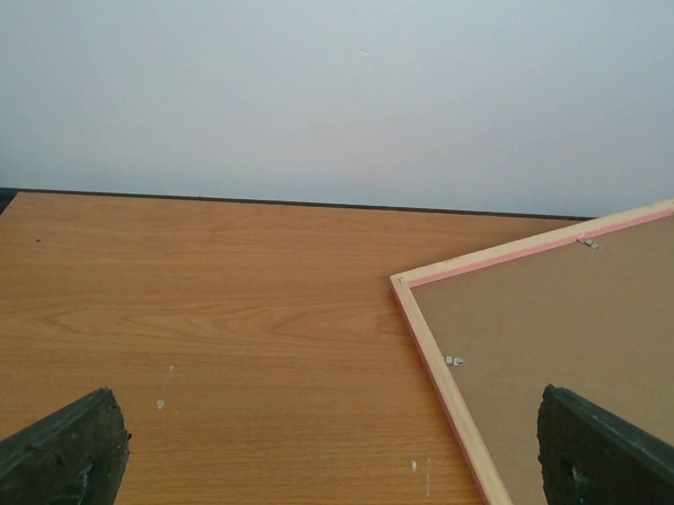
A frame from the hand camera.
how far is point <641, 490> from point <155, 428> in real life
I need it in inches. 13.6
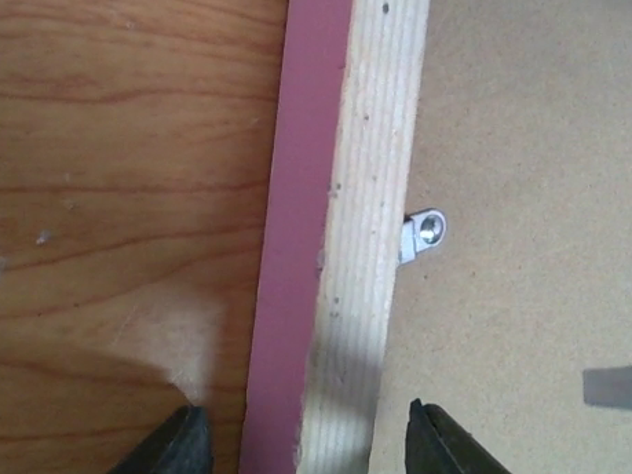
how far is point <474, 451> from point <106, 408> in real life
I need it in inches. 2.3
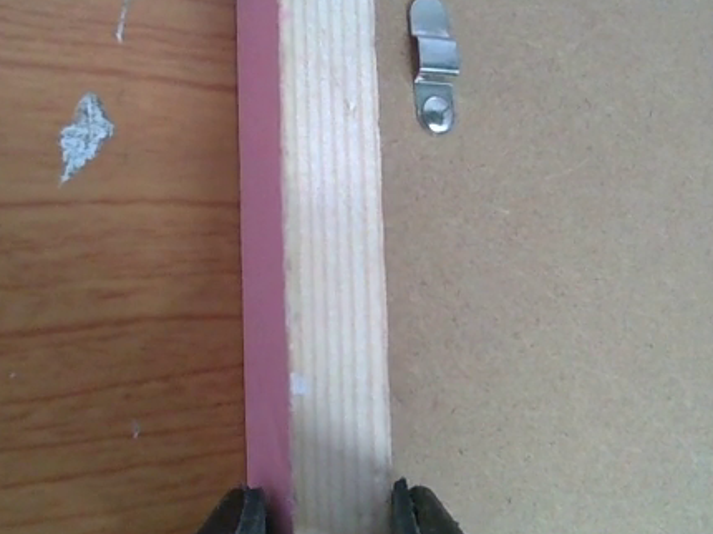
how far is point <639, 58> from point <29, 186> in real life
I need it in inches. 5.1
